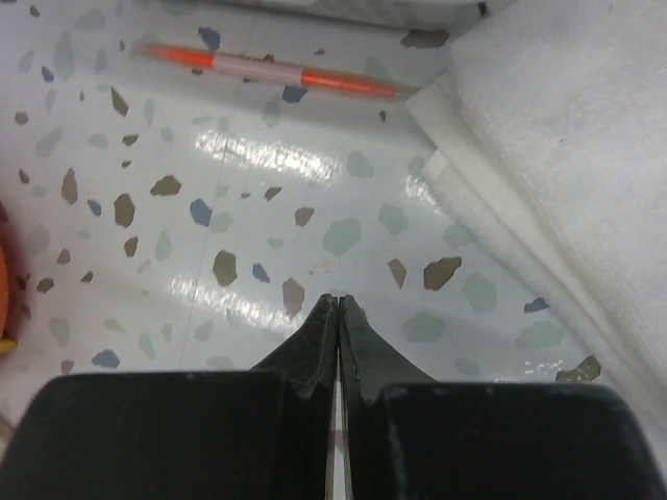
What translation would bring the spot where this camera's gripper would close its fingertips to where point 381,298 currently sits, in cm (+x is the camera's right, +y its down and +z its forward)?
(2.1, 0.2, 4.8)

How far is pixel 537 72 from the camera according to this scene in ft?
0.486

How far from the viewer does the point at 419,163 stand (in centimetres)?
19.1

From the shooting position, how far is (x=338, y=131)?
199 mm

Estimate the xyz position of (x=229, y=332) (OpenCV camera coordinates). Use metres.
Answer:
(-0.060, 0.041, 0.218)

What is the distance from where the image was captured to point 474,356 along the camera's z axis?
7.42 inches

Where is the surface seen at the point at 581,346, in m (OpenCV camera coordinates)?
(0.104, 0.039, 0.177)

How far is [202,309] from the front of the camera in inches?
8.73

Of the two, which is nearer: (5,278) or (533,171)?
(533,171)

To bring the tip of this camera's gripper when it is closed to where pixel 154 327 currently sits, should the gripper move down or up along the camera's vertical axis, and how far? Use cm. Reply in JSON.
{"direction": "down", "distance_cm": 2.2}

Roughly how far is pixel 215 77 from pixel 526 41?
151 mm

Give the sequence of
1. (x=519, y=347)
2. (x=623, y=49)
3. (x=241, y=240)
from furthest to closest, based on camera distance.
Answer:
(x=241, y=240) → (x=519, y=347) → (x=623, y=49)

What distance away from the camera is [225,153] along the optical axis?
0.704ft

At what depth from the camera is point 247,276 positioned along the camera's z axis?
0.704 ft

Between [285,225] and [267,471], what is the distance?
0.588 ft

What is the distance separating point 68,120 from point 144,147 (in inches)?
2.21

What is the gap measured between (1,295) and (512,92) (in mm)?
284

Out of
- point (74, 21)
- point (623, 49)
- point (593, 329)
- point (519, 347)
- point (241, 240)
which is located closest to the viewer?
point (623, 49)

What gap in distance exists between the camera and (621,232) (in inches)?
5.80

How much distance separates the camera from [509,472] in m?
0.029

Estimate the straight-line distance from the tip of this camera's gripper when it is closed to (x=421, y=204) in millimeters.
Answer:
71

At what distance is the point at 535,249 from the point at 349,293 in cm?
8.5

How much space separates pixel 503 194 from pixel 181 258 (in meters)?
0.166

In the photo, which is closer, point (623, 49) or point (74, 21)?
point (623, 49)

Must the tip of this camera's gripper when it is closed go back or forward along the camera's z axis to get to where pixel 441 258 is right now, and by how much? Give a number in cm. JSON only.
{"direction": "forward", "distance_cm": 4.1}

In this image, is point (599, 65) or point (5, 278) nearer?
point (599, 65)

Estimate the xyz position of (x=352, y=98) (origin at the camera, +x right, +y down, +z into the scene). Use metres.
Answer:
(0.005, -0.076, 0.197)
